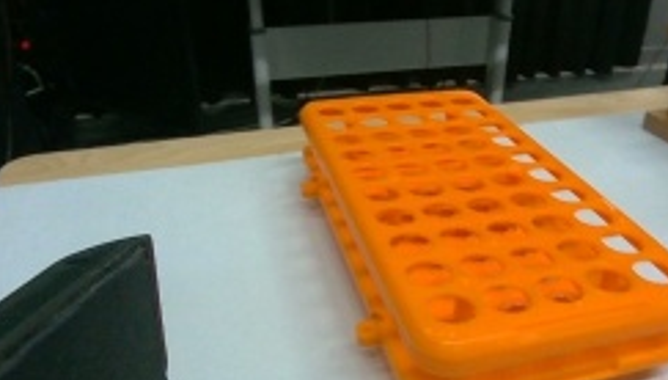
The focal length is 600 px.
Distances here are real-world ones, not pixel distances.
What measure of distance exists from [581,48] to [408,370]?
2.632 metres

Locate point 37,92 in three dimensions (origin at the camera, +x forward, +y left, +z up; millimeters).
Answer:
(1708, 785, 255)

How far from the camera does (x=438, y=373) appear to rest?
19.9 cm

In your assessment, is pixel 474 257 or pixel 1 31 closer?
pixel 474 257

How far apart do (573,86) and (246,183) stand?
7.749ft

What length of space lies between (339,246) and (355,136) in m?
0.072

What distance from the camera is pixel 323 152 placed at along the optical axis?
339 millimetres

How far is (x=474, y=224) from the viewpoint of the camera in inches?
10.41

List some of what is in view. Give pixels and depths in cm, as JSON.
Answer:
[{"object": "empty orange tube rack", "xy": [496, 249], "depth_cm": 24.6}]

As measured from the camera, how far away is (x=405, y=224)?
276 mm

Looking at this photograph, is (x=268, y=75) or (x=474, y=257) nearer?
(x=474, y=257)

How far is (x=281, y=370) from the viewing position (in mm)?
255

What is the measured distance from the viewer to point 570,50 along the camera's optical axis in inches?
99.51

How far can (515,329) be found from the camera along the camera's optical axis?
0.663ft

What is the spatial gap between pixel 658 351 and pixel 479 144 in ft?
0.518

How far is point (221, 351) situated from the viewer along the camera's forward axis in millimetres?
268

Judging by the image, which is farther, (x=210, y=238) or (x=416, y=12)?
(x=416, y=12)

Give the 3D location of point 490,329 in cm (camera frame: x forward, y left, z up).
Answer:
(20.2, -5.5, -4.9)
